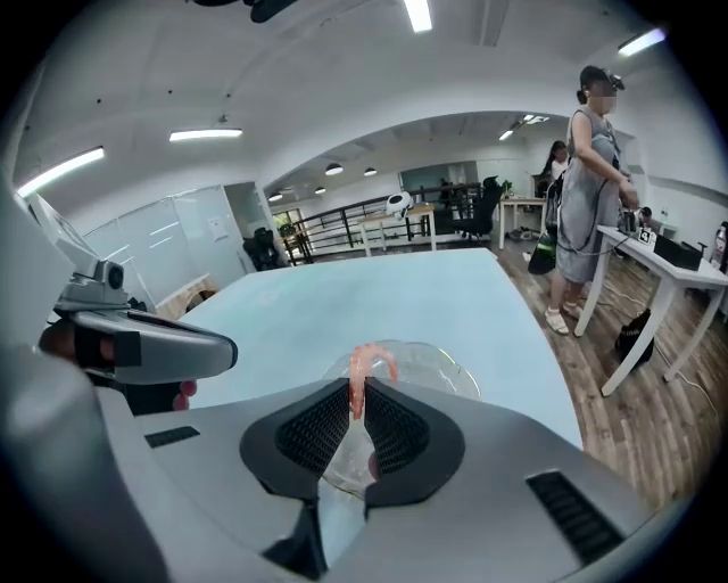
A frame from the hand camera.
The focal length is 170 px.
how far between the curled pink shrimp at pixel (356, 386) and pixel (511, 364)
18.9 centimeters
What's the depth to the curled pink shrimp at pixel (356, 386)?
10.0 centimeters
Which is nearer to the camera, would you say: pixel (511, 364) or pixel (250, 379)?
pixel (511, 364)
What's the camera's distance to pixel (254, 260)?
322.6 centimeters
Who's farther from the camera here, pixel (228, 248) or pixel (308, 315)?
pixel (228, 248)
